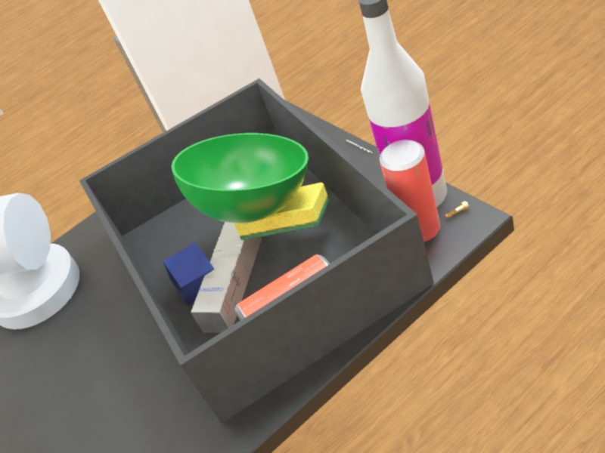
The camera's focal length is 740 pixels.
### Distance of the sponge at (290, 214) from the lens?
approximately 0.913 m

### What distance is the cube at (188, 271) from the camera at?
approximately 0.945 m

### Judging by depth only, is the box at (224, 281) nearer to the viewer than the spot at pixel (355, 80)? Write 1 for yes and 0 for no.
1

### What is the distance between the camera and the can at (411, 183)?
approximately 0.868 m

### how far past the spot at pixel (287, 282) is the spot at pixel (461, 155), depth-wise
approximately 1.563 m

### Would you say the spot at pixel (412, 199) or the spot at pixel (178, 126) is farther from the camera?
the spot at pixel (178, 126)

